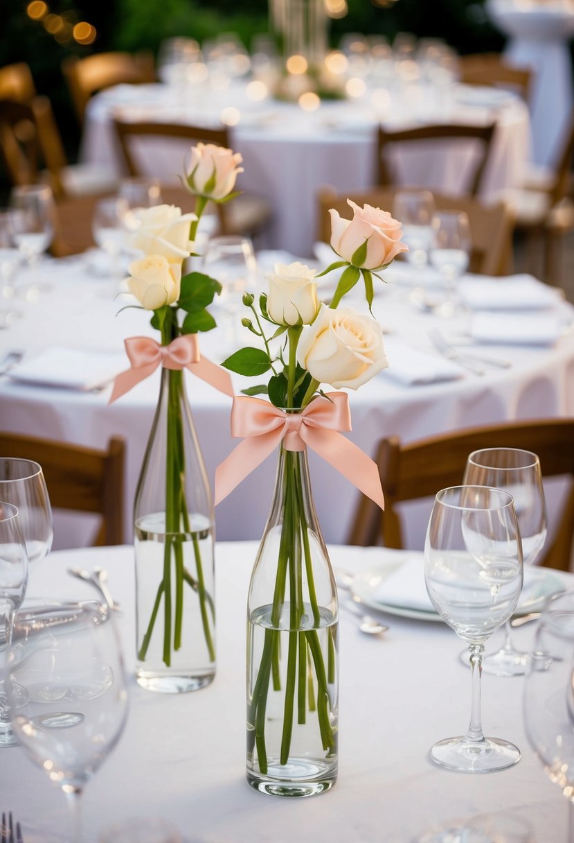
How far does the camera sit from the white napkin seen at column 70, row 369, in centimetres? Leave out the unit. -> 247
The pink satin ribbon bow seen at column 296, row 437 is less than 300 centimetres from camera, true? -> yes
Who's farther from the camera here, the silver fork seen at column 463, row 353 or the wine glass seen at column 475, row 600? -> silver fork
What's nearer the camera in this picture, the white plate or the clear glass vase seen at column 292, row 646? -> clear glass vase
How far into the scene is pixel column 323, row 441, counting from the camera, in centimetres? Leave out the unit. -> 142
